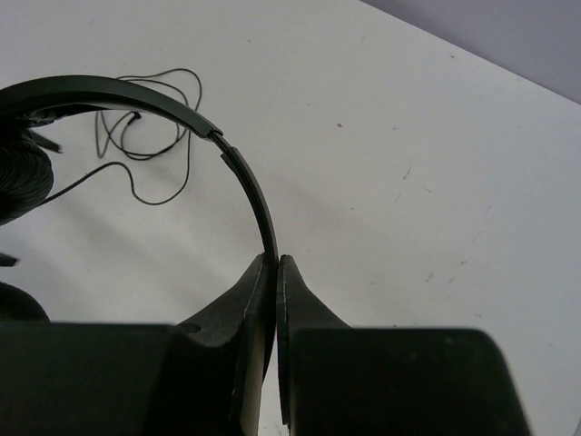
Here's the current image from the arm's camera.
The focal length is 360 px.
the spot at (135, 341) camera distance ... 34 millimeters.
the spot at (257, 134) camera distance ... 487 millimeters.
the spot at (521, 326) camera distance ... 382 millimeters.
the spot at (506, 147) camera distance ... 461 millimeters.
the spot at (438, 300) camera distance ... 397 millimeters.
the spot at (399, 120) camera distance ... 484 millimeters.
